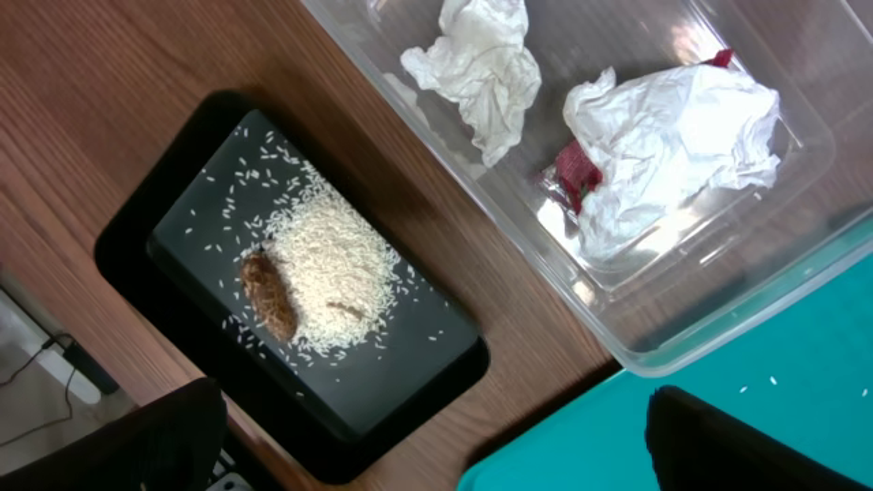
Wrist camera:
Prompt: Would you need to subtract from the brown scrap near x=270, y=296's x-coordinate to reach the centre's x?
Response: No.

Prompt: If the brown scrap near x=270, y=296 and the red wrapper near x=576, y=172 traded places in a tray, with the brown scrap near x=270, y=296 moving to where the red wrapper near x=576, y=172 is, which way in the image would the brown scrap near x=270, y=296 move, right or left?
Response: Right.

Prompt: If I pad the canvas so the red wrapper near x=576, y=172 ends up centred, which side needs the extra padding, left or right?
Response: Right.

